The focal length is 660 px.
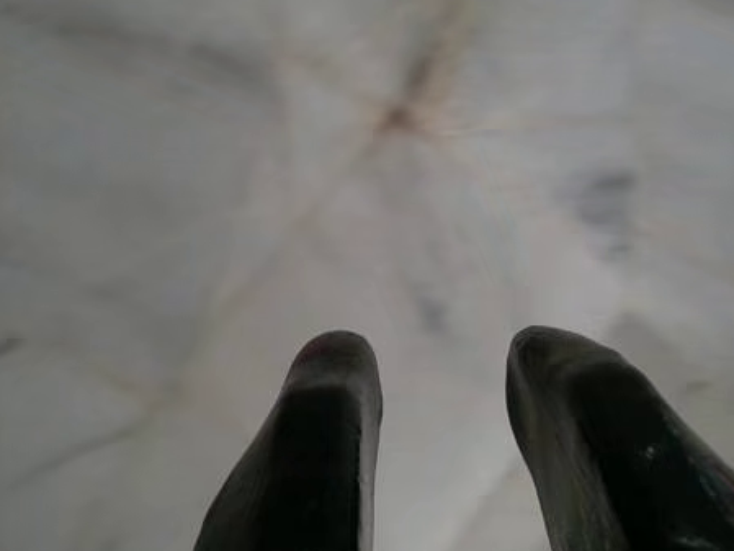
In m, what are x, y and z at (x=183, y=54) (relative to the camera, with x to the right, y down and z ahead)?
(-0.235, -0.283, 0.863)

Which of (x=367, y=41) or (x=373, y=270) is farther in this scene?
(x=367, y=41)

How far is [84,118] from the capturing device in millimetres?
852

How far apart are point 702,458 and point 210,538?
0.048 metres

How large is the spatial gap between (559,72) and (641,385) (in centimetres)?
86.2

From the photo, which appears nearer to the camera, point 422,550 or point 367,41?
point 422,550

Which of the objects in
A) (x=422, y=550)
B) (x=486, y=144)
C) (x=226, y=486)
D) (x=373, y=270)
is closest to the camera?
(x=226, y=486)

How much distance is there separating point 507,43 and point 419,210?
264mm

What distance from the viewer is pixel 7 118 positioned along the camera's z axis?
85.1cm

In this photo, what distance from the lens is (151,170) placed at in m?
0.838

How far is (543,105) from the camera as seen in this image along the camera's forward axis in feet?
2.786

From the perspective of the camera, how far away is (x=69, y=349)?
2.574 ft

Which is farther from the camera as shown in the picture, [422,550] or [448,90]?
[448,90]

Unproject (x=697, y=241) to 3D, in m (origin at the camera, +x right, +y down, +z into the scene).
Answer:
(0.416, -0.043, 0.828)

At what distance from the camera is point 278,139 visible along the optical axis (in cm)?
83.1

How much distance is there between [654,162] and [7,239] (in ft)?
2.685

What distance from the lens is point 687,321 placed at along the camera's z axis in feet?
2.653

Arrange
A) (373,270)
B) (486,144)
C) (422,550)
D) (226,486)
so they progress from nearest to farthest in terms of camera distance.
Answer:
(226,486) < (422,550) < (373,270) < (486,144)

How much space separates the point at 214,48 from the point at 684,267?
2.153 feet

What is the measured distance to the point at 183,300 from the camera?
0.790 meters

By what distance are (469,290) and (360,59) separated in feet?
1.092

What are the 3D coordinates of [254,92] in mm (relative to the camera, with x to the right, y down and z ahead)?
(-142, -231, 849)

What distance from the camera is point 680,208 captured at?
83.4cm
